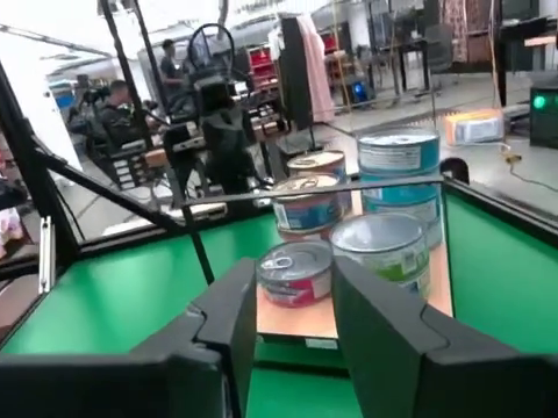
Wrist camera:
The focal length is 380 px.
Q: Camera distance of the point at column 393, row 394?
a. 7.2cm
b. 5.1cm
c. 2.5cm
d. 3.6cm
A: a.
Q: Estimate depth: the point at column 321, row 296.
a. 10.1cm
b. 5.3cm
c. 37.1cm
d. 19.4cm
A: c.
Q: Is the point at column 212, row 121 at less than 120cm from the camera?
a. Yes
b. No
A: a.
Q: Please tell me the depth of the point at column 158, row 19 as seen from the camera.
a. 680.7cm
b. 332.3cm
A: b.
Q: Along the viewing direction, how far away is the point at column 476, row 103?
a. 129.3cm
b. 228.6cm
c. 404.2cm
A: c.
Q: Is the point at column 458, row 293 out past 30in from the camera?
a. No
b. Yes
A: a.
